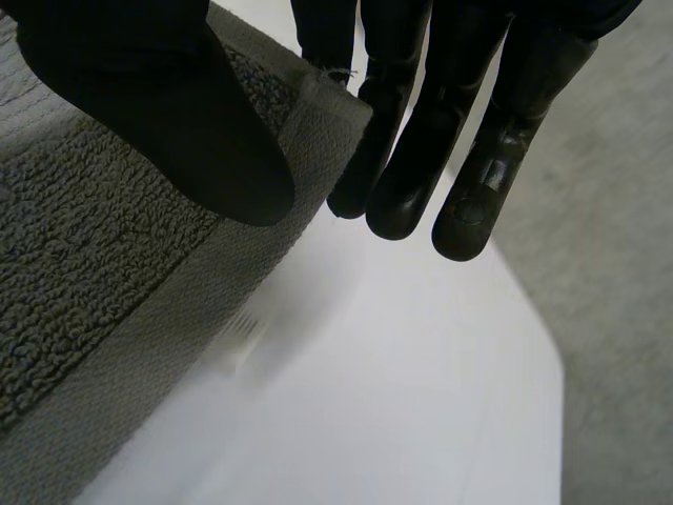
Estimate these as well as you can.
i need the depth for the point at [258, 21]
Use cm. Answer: 38 centimetres
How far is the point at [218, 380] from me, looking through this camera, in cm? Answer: 18 centimetres
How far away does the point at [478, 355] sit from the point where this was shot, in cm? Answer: 38 centimetres
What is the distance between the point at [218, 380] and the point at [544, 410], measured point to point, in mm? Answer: 397 millimetres
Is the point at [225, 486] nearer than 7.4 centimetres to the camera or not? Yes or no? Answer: no
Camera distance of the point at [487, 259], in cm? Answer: 54 centimetres
